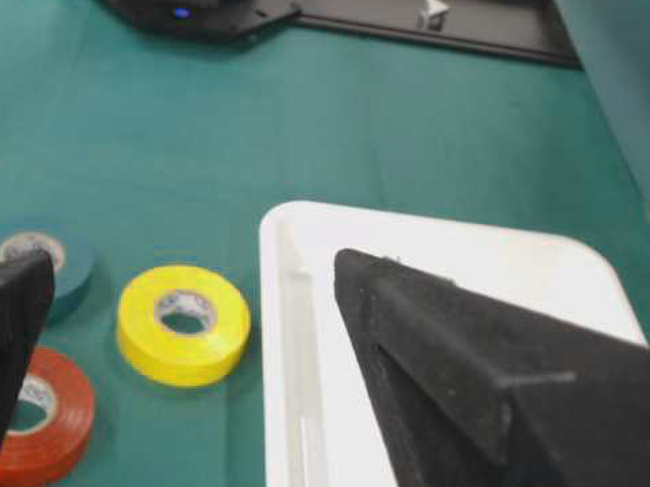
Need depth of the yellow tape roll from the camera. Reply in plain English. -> The depth at the yellow tape roll is 0.453m.
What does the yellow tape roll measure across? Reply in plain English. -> The span of the yellow tape roll from edge to edge is 0.070m.
